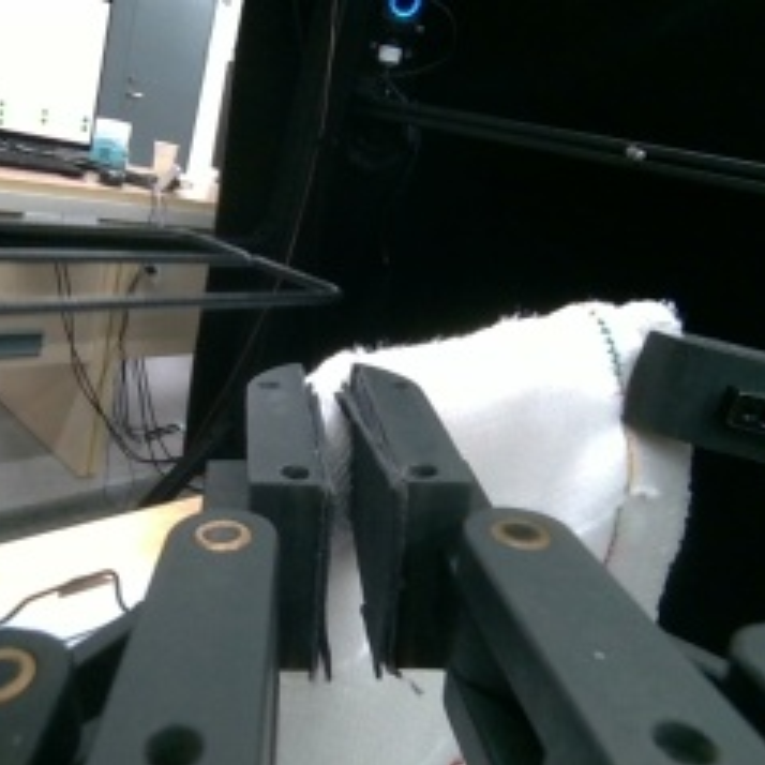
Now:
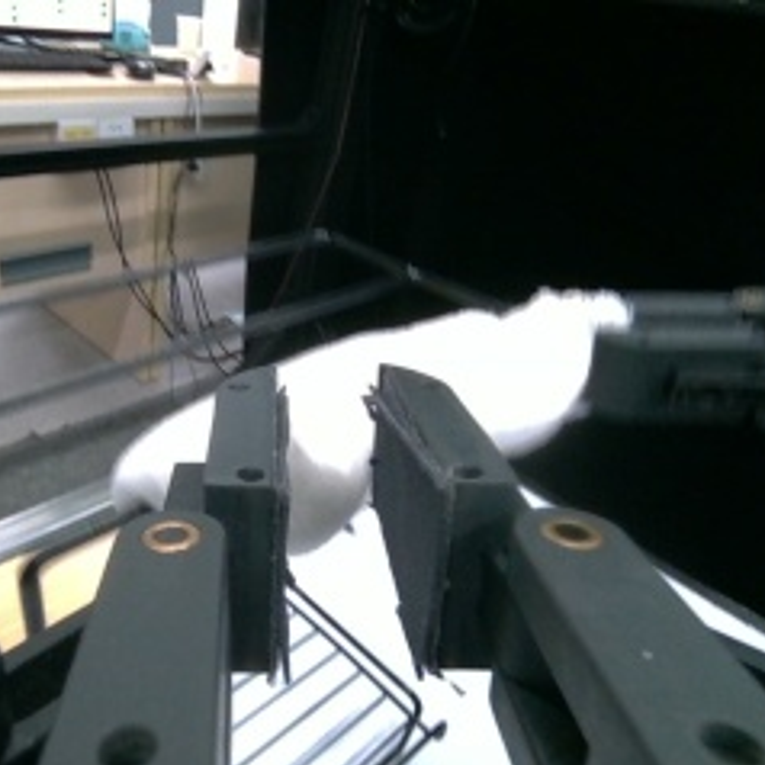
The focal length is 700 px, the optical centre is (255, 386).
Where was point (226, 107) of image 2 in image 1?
[187, 220]
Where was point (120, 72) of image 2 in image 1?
[92, 178]
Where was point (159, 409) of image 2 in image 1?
[92, 505]
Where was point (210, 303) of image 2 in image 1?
[158, 409]
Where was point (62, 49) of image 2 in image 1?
[40, 153]
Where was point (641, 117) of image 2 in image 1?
[559, 256]
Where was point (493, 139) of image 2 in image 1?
[430, 269]
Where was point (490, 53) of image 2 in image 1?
[429, 192]
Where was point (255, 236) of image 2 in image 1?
[203, 339]
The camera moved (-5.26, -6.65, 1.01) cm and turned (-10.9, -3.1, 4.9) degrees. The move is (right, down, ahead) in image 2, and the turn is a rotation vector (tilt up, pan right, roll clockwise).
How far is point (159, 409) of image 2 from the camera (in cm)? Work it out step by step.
Same point in image 1: (92, 505)
Lens distortion: small
Corrected for the turn = (92, 505) rotated by (10.9, 3.1, -4.9) degrees = (139, 382)
Shift in y = 382 - 409 = -27 px
Pixels from centre = 382 - 386 = -4 px
Depth = (focal length · move down - pixels from centre · move ahead) / shift = (700 · (-6.65) - (-4) · 1.01) / (-27) = (-4655 - (-4.04)) / (-27) = -4650.96 / (-27) = 172.3 cm
